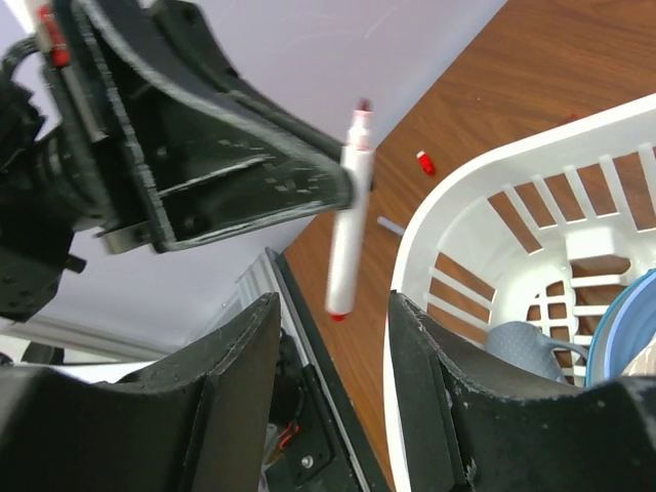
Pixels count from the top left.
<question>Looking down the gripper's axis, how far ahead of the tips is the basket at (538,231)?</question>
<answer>15.6 centimeters</answer>
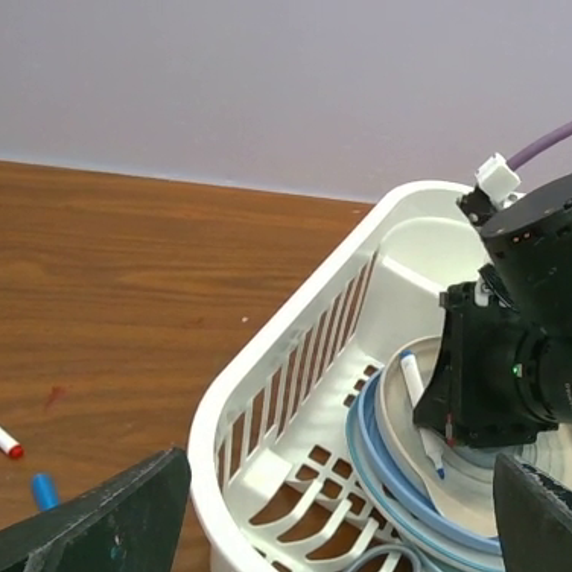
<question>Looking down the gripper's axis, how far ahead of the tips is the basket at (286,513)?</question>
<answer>13.7 centimeters</answer>
